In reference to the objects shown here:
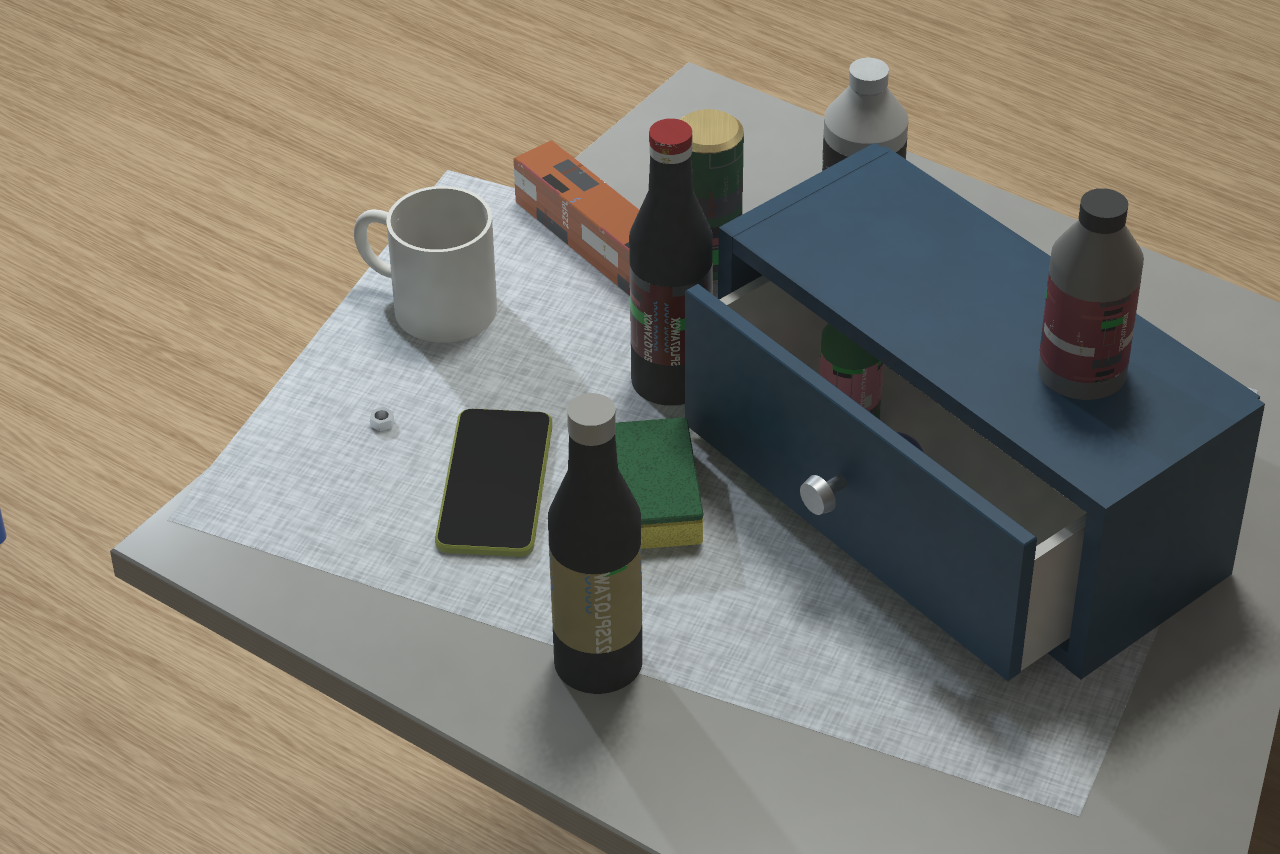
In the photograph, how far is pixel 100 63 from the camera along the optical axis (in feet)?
11.65

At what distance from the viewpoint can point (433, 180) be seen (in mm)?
3369

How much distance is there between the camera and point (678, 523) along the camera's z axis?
195.8cm

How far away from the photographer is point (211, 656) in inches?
110.51

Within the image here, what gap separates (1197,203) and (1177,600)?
4.887 ft

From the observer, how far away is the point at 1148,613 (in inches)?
74.58

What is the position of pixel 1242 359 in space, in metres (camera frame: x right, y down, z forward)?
(0.454, -0.051, 2.115)

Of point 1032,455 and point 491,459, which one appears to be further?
point 491,459

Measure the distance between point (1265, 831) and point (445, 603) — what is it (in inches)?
27.72

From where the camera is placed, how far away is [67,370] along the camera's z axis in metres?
3.12

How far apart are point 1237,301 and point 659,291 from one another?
1.554 ft

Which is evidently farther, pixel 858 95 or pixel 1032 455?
pixel 858 95

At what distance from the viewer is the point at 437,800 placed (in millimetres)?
2669

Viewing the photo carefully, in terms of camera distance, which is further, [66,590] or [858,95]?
[66,590]

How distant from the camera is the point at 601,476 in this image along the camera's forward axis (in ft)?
5.77

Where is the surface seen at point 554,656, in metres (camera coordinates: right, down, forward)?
(-0.057, 0.154, 1.884)

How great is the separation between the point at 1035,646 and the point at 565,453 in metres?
0.39

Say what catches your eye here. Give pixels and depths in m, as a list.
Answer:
- nut [381,415]: 2.072 m
